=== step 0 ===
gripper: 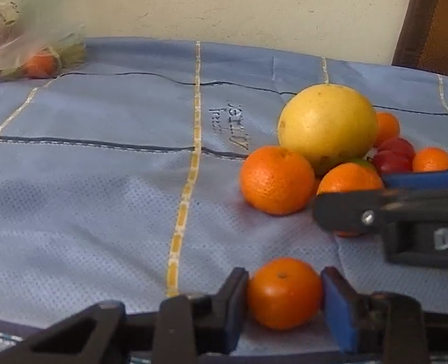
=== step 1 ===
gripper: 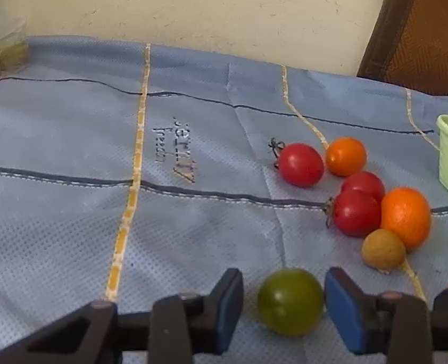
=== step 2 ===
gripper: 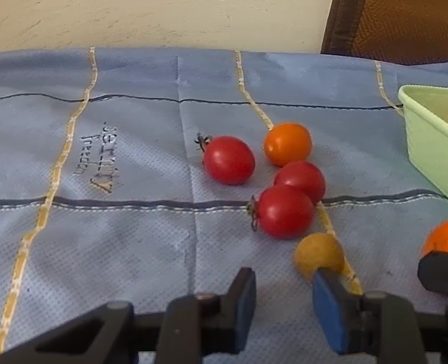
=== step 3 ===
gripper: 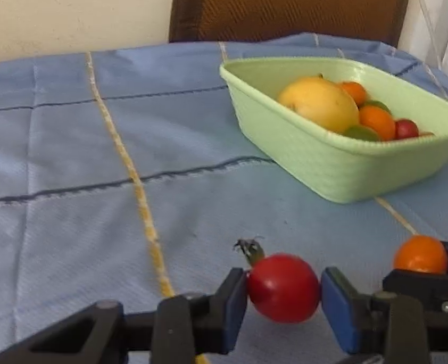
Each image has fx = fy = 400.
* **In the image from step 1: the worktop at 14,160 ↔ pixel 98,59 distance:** 220 mm.
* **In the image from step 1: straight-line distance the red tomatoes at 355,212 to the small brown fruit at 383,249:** 29 mm.
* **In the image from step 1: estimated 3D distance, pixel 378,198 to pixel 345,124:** 184 mm.
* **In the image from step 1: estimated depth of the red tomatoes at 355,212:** 219 mm.
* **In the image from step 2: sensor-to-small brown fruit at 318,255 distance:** 174 mm.
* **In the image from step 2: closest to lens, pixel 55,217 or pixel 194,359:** Pixel 194,359.
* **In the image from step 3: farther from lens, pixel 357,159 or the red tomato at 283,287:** Pixel 357,159.
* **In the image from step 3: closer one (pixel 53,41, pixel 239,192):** Pixel 239,192.
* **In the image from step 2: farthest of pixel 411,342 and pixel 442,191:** Pixel 442,191.
